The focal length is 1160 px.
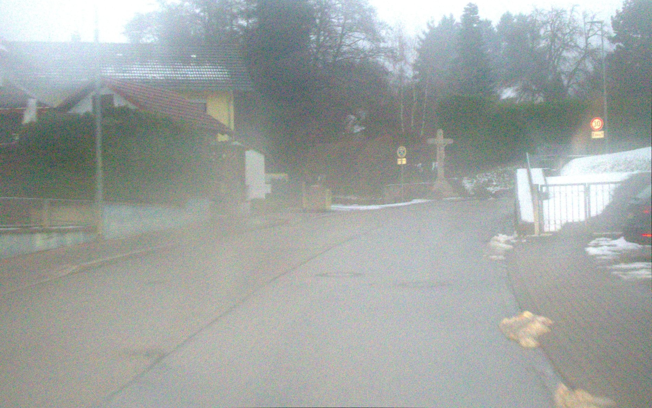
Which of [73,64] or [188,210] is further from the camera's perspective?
[73,64]

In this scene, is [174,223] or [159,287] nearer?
[159,287]

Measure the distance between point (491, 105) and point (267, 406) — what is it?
6094cm

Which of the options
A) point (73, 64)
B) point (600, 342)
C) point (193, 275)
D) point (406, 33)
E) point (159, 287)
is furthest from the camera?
point (406, 33)

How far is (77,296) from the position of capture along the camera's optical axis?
14796mm

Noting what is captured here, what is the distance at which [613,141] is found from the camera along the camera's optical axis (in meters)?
52.7

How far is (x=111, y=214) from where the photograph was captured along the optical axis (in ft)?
82.3

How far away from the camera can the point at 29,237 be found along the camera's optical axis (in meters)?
20.9

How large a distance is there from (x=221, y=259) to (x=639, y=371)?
12907 mm

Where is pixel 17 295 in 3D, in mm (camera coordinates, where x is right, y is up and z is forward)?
(-4065, -1256, 15421)

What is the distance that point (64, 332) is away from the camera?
11.7 meters

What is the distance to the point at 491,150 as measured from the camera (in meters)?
66.8

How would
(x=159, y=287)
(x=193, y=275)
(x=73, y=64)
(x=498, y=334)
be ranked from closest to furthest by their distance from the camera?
(x=498, y=334), (x=159, y=287), (x=193, y=275), (x=73, y=64)

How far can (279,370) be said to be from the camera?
9220 mm

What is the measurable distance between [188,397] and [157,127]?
68.8 feet

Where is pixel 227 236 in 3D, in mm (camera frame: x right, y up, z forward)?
(-2230, -845, 26919)

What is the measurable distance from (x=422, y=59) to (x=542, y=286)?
63.5 metres

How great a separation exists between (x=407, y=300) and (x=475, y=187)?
51.1 metres

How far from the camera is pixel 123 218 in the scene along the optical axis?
85.8ft

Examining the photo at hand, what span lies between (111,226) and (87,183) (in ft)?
4.31

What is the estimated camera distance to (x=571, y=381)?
29.2 feet

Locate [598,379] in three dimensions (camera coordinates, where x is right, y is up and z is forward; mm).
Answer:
(2060, -1336, 8725)
